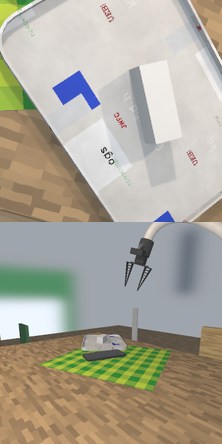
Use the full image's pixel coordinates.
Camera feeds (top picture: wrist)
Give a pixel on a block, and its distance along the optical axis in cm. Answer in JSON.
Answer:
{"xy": [155, 102], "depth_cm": 39.2}

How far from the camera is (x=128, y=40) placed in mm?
418

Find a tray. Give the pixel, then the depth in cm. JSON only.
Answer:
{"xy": [96, 99], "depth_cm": 40.6}

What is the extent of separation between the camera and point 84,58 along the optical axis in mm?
404

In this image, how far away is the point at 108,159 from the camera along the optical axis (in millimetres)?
408

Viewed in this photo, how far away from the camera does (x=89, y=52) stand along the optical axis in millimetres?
406

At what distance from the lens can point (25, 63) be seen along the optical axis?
387 mm

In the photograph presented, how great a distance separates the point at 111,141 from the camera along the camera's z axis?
409 millimetres

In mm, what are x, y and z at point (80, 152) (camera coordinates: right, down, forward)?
(-32, 43, 399)

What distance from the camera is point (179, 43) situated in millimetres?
435

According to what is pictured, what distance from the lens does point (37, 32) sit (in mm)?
392
